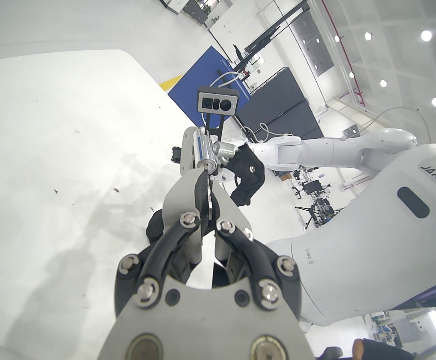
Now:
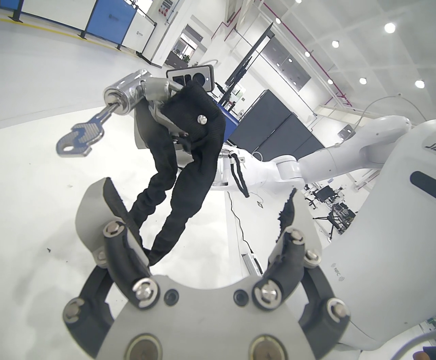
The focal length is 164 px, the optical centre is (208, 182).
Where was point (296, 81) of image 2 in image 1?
[317, 65]
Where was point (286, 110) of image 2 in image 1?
[299, 94]
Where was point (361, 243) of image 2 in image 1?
[336, 236]
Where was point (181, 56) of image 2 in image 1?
[202, 6]
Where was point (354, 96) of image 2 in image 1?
[370, 97]
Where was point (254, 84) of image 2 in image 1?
[275, 57]
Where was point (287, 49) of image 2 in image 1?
[318, 27]
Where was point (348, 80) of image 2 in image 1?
[369, 78]
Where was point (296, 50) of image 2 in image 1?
[326, 31]
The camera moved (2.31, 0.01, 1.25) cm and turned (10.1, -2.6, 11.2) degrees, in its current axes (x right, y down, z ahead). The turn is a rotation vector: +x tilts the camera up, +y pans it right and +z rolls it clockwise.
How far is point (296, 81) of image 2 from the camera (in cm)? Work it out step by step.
Same point in image 1: (317, 65)
Lens distortion: too large to triangulate
Estimated depth ≈ 572.3 cm
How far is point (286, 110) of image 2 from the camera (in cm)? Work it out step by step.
Same point in image 1: (299, 94)
Lens distortion: small
Without the rotation = (299, 94) rotated by (-10.1, 2.6, -11.2) degrees = (286, 111)
Parallax in y = 111 − 110 = 1 px, too small to triangulate
Estimated depth ≈ 342.3 cm
